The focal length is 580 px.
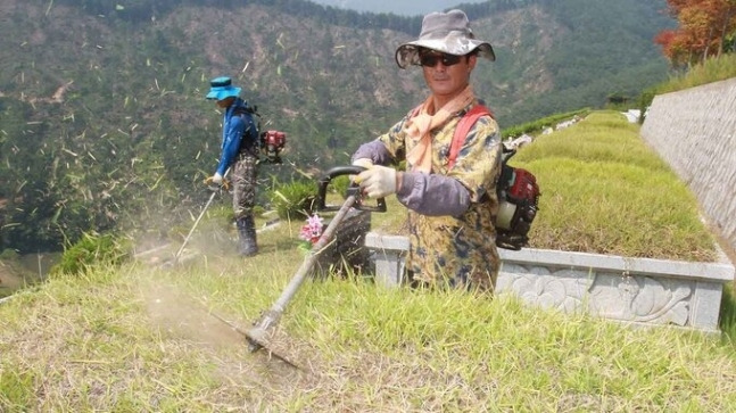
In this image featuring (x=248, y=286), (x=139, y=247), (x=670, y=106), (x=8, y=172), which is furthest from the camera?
(x=8, y=172)

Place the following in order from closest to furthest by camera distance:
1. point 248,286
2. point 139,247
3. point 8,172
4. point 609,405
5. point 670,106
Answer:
point 609,405
point 248,286
point 139,247
point 670,106
point 8,172

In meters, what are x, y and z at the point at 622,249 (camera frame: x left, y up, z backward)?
(-2.41, -0.41, -5.49)

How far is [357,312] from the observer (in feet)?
7.54

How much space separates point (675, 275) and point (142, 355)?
4.66m

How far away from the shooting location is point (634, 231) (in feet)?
18.5

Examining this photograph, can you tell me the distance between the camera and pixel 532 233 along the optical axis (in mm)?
5840

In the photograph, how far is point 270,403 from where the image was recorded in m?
1.87

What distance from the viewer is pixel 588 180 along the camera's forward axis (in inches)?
299

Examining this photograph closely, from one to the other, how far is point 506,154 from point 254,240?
19.7 ft

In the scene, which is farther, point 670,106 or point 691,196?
point 670,106

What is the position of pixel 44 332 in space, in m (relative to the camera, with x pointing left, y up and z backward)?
(1.31, -0.51, -2.35)

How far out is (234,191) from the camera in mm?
8156

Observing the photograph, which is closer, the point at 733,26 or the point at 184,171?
the point at 733,26

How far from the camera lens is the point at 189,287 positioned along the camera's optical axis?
2.68 m

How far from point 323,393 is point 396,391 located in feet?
0.79

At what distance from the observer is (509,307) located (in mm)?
2459

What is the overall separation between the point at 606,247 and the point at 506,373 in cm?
408

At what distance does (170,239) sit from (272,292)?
8.50 metres

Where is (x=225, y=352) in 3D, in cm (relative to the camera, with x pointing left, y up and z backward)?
(52, -54, -214)

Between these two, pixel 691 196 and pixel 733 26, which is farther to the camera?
pixel 733 26

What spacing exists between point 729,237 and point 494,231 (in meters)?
4.55

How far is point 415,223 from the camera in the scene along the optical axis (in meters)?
3.16
